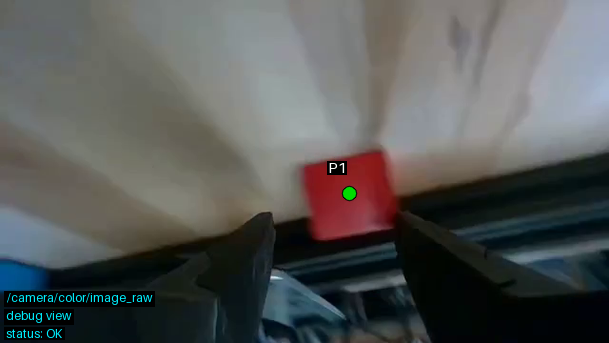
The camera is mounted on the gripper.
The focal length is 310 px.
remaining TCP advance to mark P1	0.7 cm.
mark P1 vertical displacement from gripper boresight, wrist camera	0.9 cm up.
